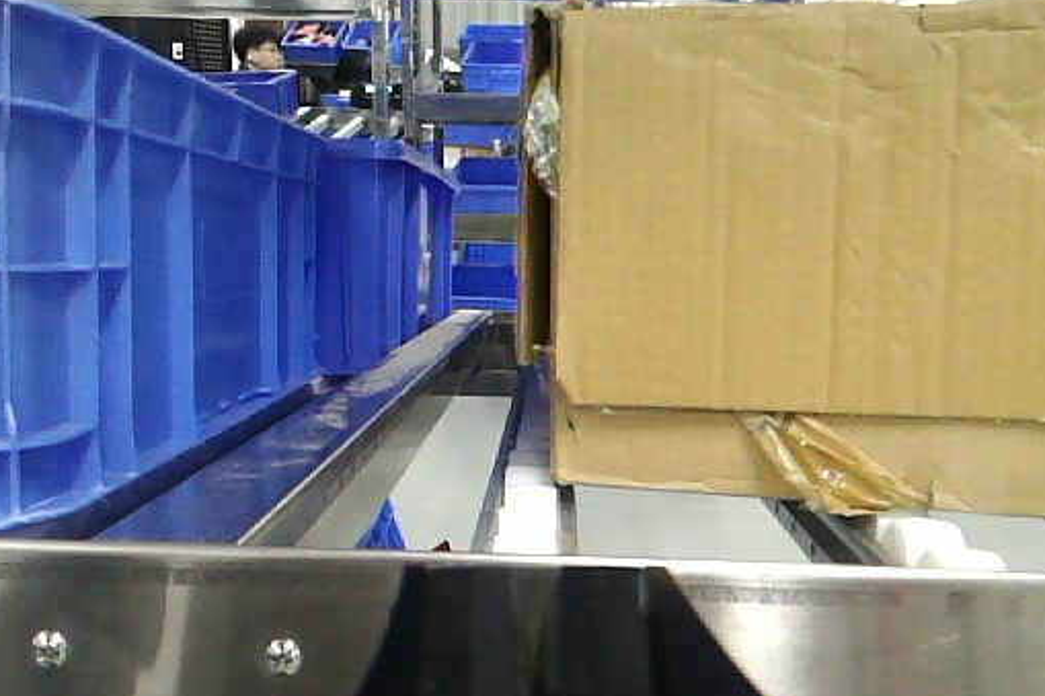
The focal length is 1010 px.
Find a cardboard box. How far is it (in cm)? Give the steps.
Position in the image: (865, 237)
Opposite edges: (854, 5), (854, 475)
Size in pixels = 475 - 5 = 470 px
Real size ≈ 17.7 cm
Distance = focal length · real size / size in pixels = 1010 · 17.7 / 470 = 38.0 cm
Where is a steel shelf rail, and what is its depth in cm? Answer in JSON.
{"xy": [124, 666], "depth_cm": 25.5}
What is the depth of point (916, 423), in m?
0.391
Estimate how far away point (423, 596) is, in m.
0.104
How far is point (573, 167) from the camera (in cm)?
39.8
